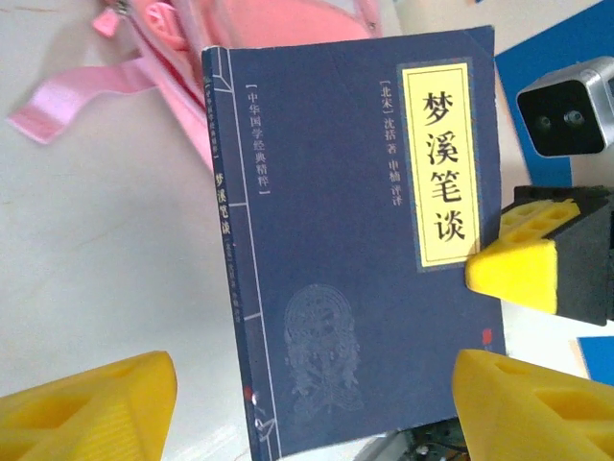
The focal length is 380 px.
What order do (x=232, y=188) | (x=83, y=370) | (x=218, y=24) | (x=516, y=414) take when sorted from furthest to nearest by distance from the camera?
1. (x=218, y=24)
2. (x=83, y=370)
3. (x=232, y=188)
4. (x=516, y=414)

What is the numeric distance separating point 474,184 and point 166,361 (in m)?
0.15

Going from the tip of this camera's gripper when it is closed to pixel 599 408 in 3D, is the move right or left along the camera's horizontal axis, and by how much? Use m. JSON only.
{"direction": "right", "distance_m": 0.050}

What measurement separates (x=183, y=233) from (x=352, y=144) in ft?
0.59

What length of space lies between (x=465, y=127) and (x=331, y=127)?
0.207 ft

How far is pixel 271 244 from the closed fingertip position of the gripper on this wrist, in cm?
7.9

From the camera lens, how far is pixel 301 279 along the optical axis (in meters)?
0.17

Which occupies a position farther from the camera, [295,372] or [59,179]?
[59,179]

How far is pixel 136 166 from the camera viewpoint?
11.15 inches

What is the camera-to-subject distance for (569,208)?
0.18 meters

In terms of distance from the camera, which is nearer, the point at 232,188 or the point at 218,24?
the point at 232,188

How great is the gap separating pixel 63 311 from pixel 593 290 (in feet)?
0.94

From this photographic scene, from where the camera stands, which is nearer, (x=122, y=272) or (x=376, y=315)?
(x=376, y=315)

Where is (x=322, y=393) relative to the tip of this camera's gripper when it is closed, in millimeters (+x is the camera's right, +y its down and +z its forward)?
(5, 40, 78)

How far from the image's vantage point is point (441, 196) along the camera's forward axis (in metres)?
0.18

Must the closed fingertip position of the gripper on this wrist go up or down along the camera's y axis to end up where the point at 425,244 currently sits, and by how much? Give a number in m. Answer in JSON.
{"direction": "up", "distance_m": 0.028}

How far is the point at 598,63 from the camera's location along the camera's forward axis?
17.9 cm

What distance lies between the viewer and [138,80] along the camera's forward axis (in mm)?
299

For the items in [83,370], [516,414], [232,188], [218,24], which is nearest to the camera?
[516,414]

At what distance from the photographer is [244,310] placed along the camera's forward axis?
0.535 feet

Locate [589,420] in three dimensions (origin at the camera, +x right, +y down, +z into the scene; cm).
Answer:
(4.6, 3.1, 6.2)

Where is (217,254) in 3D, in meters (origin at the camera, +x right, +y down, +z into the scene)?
(-0.076, 0.021, 0.316)

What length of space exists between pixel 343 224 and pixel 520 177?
659mm

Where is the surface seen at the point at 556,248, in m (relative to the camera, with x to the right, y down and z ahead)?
(0.109, 0.008, 0.163)

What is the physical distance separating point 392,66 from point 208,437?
272 millimetres

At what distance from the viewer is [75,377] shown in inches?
3.05

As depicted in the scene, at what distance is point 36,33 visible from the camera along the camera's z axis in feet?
0.81
